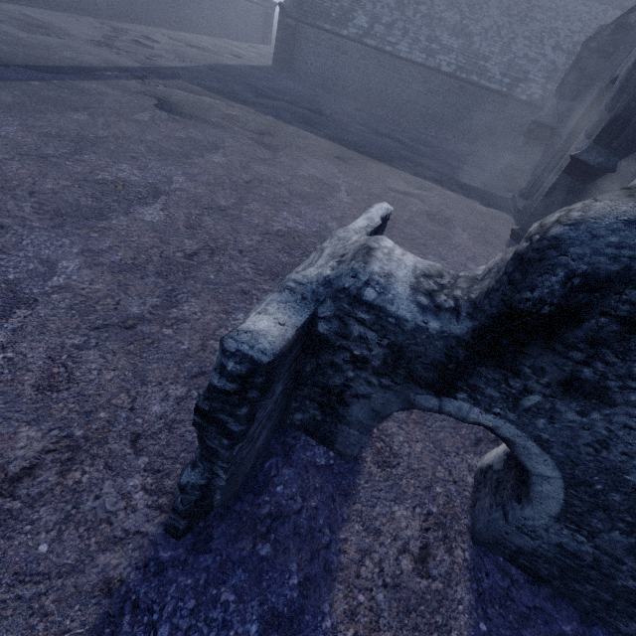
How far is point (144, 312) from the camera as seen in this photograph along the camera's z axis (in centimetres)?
389

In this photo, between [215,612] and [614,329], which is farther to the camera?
[215,612]

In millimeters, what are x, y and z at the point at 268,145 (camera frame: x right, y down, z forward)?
(-1497, -5248, 9680)

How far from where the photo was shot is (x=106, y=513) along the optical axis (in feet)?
7.94

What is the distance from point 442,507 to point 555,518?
984 mm

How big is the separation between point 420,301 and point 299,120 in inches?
533

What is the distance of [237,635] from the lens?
84.1 inches

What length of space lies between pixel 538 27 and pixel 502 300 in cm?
2731

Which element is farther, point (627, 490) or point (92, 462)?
point (92, 462)

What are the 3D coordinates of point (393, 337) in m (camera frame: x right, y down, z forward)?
(0.49, 0.13, 2.09)

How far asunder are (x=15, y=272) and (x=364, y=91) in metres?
23.8

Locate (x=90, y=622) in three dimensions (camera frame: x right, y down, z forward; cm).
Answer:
(-144, 193, 201)

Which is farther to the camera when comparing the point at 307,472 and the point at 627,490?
the point at 307,472

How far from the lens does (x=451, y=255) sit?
7.38 m

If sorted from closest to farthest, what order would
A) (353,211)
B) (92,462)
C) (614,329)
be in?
(614,329) → (92,462) → (353,211)

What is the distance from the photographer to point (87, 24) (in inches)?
629

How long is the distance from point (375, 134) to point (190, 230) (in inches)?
501

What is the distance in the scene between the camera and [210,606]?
220 cm

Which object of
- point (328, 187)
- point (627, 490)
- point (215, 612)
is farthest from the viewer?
point (328, 187)

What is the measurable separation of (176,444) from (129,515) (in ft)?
1.97

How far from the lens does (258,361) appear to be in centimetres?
176

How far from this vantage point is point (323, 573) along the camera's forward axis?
2.50 metres

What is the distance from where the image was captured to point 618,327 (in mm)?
1546
